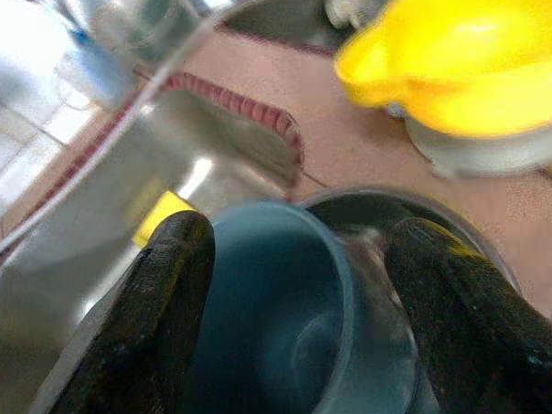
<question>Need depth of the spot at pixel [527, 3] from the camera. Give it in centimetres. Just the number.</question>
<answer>19.0</answer>
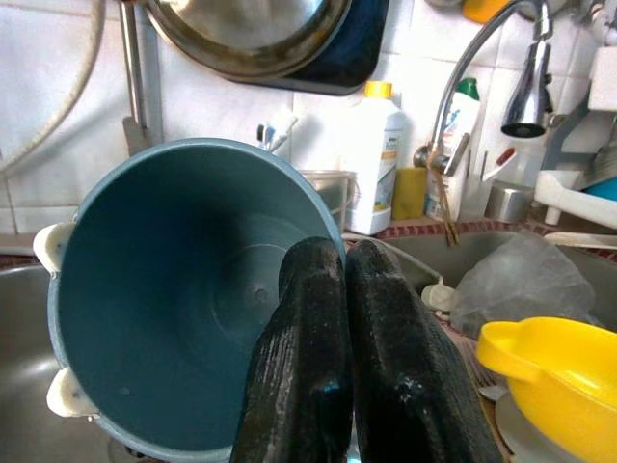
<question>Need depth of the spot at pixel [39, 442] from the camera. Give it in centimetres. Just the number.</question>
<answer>41.1</answer>
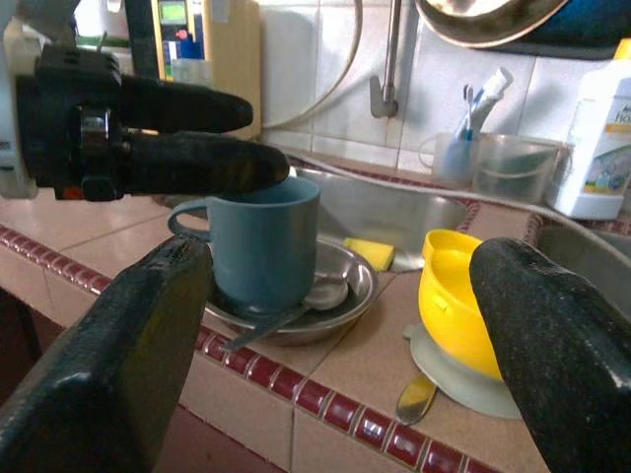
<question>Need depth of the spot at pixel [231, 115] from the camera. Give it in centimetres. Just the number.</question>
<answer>23.2</answer>
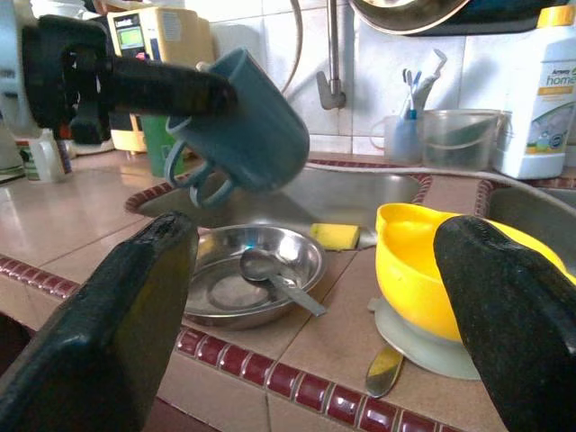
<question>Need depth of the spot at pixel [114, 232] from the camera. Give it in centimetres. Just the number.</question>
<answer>45.0</answer>
